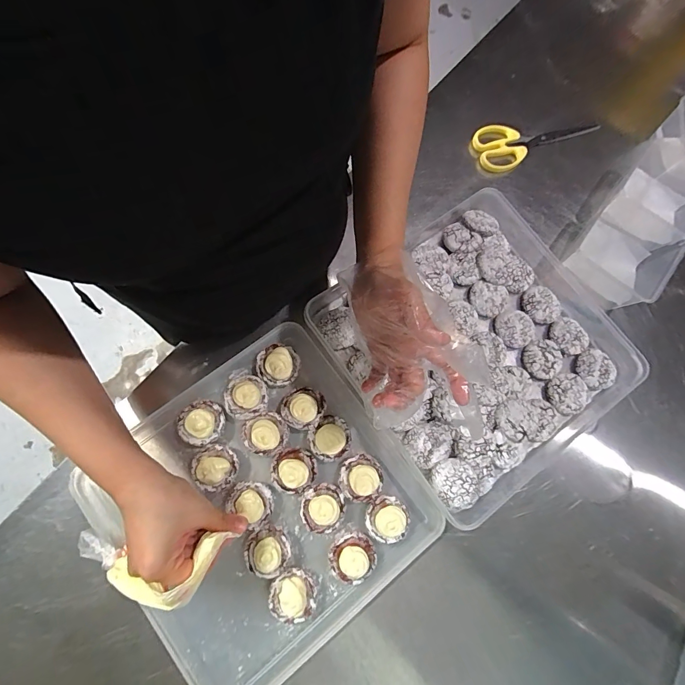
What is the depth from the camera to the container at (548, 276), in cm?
44.0
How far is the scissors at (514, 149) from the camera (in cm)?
53.1
